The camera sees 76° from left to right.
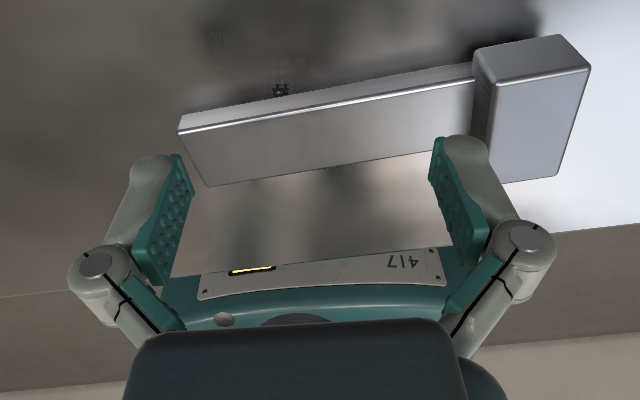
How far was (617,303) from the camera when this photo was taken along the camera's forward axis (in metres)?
2.07

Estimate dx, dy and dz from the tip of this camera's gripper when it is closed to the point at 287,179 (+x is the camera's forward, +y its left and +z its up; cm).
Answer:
(6.2, 1.1, -0.2)

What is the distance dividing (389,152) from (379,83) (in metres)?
0.03

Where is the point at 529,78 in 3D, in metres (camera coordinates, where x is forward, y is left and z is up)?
(0.119, -0.061, 0.035)

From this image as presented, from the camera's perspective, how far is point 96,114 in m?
0.15

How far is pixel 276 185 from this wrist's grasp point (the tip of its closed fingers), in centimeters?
6.7

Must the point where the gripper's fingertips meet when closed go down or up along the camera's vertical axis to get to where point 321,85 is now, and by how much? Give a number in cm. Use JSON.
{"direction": "up", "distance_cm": 3.1}

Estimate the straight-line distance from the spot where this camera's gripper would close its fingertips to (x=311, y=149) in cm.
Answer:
3.6

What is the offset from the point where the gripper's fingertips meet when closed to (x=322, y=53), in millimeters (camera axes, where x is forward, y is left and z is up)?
(20, -4, 39)

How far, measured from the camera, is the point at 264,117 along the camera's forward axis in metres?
0.14

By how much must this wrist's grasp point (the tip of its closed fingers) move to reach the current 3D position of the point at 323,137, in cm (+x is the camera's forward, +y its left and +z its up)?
(3.1, -0.4, 1.2)

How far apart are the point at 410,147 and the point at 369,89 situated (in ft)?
0.09

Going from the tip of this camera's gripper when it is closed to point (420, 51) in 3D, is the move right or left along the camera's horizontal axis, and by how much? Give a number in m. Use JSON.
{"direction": "right", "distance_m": 0.038}

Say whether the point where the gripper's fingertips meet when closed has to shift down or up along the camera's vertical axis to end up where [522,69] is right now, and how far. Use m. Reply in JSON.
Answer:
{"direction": "up", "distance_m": 0.028}

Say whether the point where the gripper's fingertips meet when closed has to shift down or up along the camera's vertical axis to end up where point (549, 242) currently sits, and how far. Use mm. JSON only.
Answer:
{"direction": "down", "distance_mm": 20}

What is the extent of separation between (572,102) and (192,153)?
0.13m

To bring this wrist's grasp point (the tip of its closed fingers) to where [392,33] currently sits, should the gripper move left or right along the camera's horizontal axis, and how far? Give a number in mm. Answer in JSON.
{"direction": "right", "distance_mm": 27}

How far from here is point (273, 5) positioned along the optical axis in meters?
0.13

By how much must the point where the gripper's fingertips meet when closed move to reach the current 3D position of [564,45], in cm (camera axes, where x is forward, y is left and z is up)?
(0.5, -7.8, 3.6)

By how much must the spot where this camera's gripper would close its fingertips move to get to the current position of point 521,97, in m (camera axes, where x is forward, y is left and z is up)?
(0.003, -0.063, 0.020)
